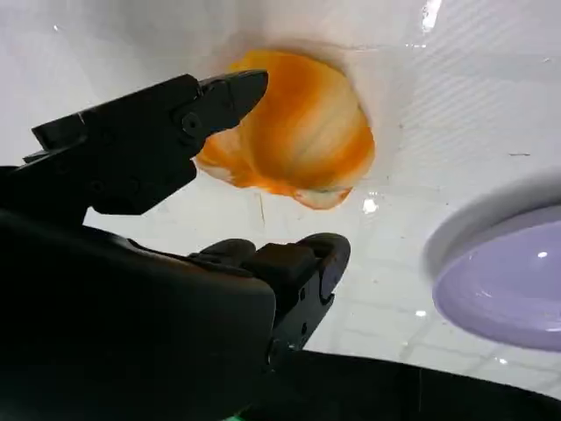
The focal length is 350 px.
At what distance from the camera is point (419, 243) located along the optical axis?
0.866ft

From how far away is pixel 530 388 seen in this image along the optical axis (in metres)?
0.46

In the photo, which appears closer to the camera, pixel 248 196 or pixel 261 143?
pixel 261 143

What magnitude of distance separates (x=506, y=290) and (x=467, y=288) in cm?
3.1

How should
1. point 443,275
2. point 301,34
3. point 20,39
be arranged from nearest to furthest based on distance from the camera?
point 301,34 → point 20,39 → point 443,275

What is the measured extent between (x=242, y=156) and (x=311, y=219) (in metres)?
0.10

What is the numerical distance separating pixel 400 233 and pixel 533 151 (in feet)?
0.34

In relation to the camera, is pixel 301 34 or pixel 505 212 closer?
pixel 301 34

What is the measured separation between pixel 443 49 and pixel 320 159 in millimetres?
73

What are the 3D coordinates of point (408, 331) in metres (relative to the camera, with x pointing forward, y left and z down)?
(0.396, -0.147, 0.137)

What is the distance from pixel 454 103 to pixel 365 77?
0.05 meters

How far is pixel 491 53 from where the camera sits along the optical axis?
0.15 metres

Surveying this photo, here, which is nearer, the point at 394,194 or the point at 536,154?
the point at 536,154

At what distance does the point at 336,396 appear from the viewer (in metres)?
0.73

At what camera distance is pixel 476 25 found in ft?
0.46

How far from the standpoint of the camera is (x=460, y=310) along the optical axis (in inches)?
11.53

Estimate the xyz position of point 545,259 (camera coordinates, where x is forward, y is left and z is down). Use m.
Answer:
(0.240, -0.187, 0.032)

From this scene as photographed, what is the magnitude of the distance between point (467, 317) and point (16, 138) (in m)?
0.40

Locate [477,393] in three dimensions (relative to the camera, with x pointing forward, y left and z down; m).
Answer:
(0.732, -0.423, 0.387)

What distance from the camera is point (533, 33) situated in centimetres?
13.9

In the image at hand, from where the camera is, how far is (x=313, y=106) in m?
0.16

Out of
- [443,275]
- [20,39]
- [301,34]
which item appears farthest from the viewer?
[443,275]

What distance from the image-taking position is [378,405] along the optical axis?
71.9 centimetres
